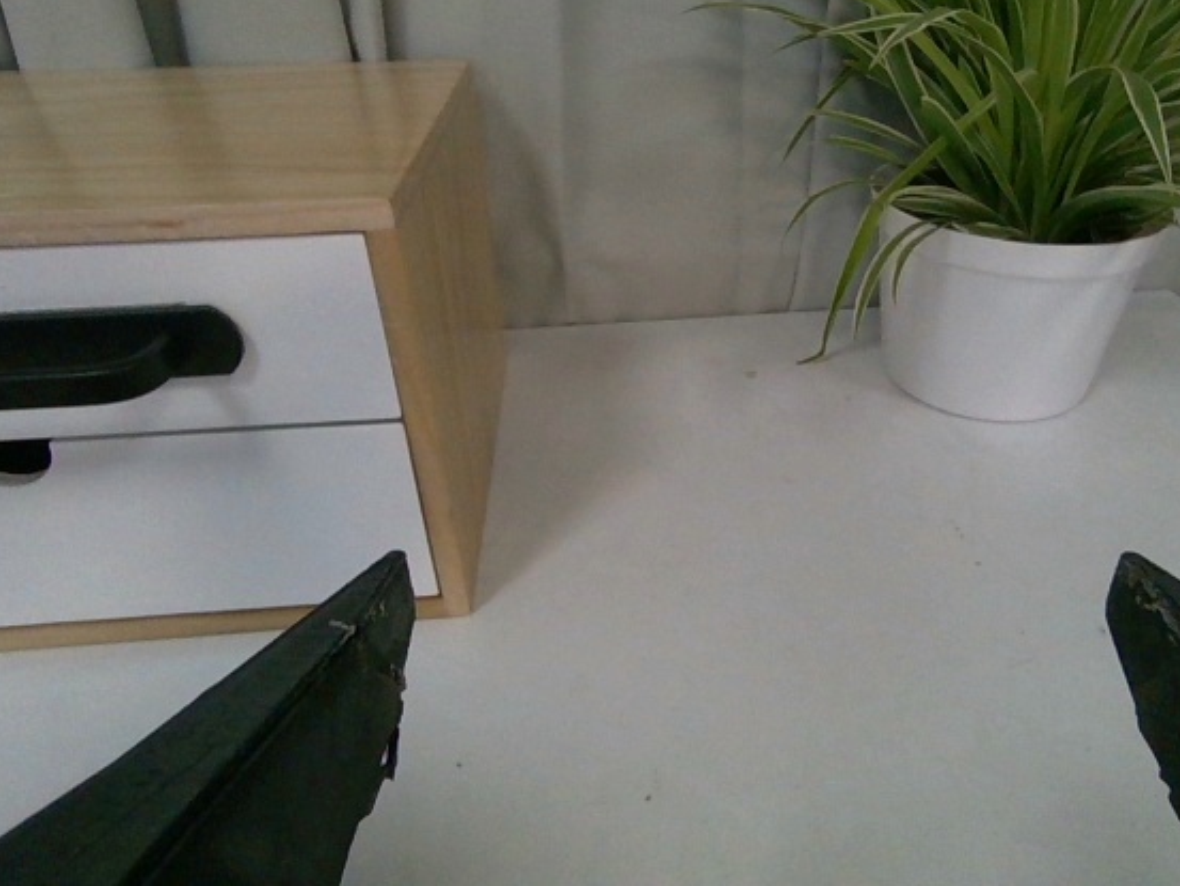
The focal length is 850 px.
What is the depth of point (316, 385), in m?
0.332
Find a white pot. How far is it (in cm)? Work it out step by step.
Location: (1018, 321)
Edge pixels: (882, 311), (1114, 329)
Size in pixels = sqrt((1114 - 882)^2 + (329 - 311)^2) = 233 px
Actual size ≈ 14.2 cm
Distance = focal length * actual size / size in pixels = 850 * 14.2 / 233 = 51.8 cm
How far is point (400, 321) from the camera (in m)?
0.322
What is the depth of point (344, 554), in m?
0.379
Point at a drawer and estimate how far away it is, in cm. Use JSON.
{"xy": [312, 321], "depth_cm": 31.9}
